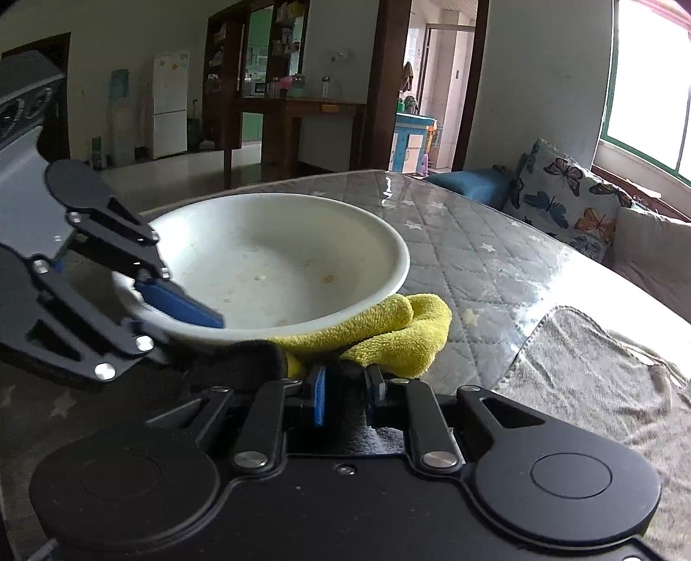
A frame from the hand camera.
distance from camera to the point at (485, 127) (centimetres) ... 164.6
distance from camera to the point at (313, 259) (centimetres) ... 28.2
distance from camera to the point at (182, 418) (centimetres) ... 7.4
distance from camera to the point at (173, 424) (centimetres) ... 7.1
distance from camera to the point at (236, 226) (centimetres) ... 29.5
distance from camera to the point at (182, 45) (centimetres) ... 292.6
